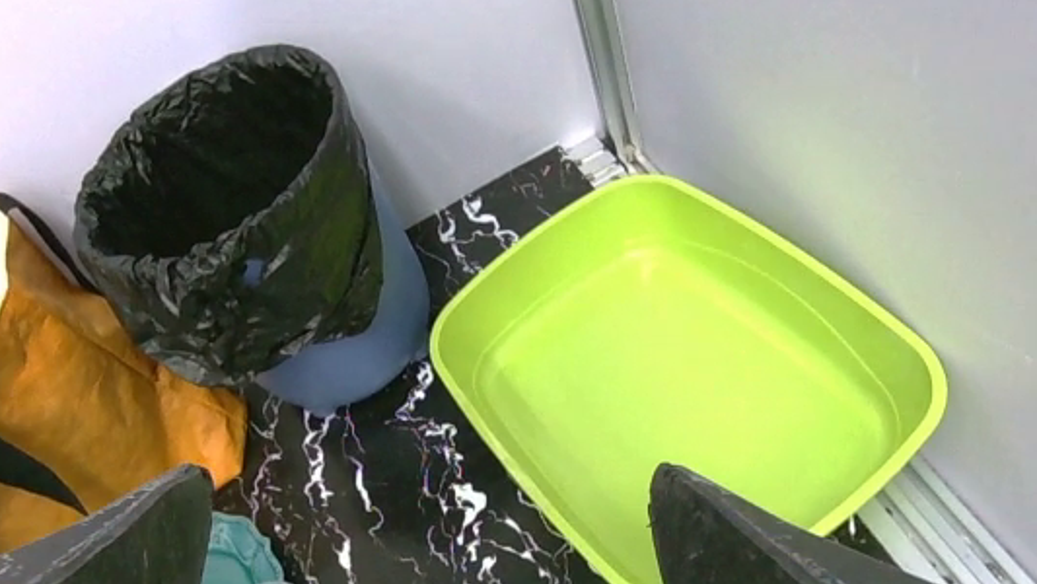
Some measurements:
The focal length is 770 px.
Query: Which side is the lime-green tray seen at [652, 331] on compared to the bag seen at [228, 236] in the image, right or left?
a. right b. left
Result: a.
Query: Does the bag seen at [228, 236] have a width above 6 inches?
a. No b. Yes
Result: b.
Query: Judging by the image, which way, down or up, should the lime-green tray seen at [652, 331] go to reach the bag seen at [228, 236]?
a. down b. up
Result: b.
